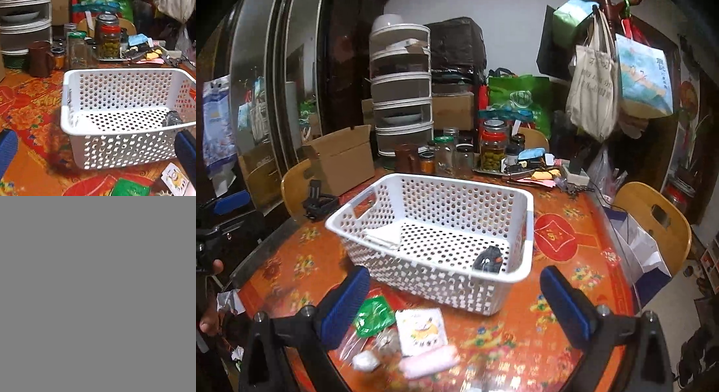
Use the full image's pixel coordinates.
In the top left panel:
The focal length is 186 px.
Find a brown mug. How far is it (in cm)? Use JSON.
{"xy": [38, 64], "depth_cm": 62.0}
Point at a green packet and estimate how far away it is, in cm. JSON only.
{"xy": [129, 195], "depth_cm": 26.2}
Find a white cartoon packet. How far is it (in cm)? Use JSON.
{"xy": [174, 182], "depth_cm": 26.3}
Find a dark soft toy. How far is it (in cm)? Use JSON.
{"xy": [172, 118], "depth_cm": 39.7}
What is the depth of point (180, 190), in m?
0.252
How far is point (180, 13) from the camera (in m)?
0.910
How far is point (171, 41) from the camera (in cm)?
85.8
